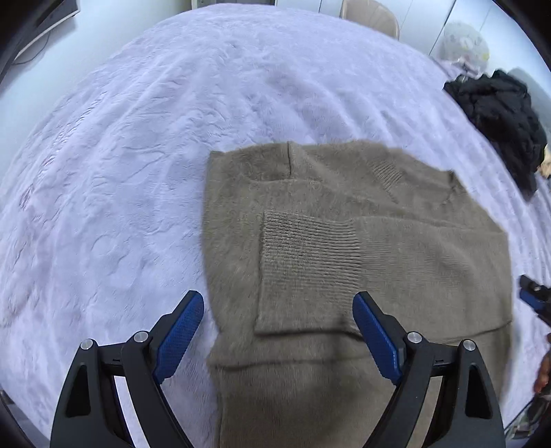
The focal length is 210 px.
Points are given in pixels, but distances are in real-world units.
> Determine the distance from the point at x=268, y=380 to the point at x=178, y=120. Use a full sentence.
Between the point at x=268, y=380 and the point at x=178, y=120, the distance is 242 mm.
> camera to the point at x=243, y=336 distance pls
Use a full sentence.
The camera is separated from the point at x=243, y=336 by 121 mm.
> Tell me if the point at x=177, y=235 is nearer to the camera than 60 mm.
No.
